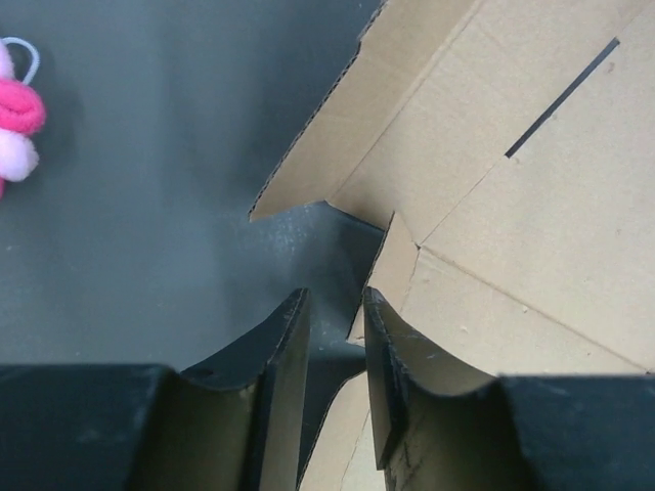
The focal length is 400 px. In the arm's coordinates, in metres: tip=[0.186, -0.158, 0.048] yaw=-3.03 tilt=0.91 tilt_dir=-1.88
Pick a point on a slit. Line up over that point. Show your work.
Slit: pixel (615, 41)
Where the gripper would land: (300, 284)
Gap right in the image ≈ 0.116 m
Gap up in the image ≈ 0.102 m
Image right, in the arm's axes = (cos(yaw), sin(yaw)) = (cos(-3.03), sin(-3.03)) = (-0.994, -0.111)
Image up, in the arm's axes = (-sin(yaw), cos(yaw)) = (0.111, -0.994)
Move = gap right * image right + gap up * image up = 0.116 * (-0.994, -0.111) + 0.102 * (0.111, -0.994) = (-0.104, -0.114) m
New position = tip + move = (0.186, -0.158) + (-0.104, -0.114) = (0.082, -0.272) m
Length of the move = sqrt((-0.104)^2 + (-0.114)^2) = 0.154 m
Lined up before the move (within 0.02 m)? 0.154 >= 0.02, so no
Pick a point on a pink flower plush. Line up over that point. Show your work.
Pink flower plush: pixel (22, 104)
Where the gripper would land: (300, 284)
Gap right in the image ≈ -0.094 m
Gap up in the image ≈ 0.062 m
Image right, in the arm's axes = (cos(yaw), sin(yaw)) = (cos(-3.03), sin(-3.03)) = (-0.994, -0.111)
Image up, in the arm's axes = (-sin(yaw), cos(yaw)) = (0.111, -0.994)
Move = gap right * image right + gap up * image up = -0.094 * (-0.994, -0.111) + 0.062 * (0.111, -0.994) = (0.100, -0.051) m
New position = tip + move = (0.186, -0.158) + (0.100, -0.051) = (0.286, -0.209) m
Length of the move = sqrt(0.100^2 + (-0.051)^2) = 0.112 m
Lined up before the move (within 0.02 m)? 0.112 >= 0.02, so no
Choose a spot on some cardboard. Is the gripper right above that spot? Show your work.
Cardboard: pixel (517, 260)
Where the gripper would land: (300, 284)
Gap right in the image ≈ 0.119 m
Gap up in the image ≈ 0.006 m
Image right, in the arm's axes = (cos(yaw), sin(yaw)) = (cos(-3.03), sin(-3.03)) = (-0.994, -0.111)
Image up, in the arm's axes = (-sin(yaw), cos(yaw)) = (0.111, -0.994)
Move = gap right * image right + gap up * image up = 0.119 * (-0.994, -0.111) + 0.006 * (0.111, -0.994) = (-0.118, -0.019) m
New position = tip + move = (0.186, -0.158) + (-0.118, -0.019) = (0.068, -0.177) m
Length of the move = sqrt((-0.118)^2 + (-0.019)^2) = 0.120 m
Lined up (within 0.02 m)? 0.120 >= 0.02, so no
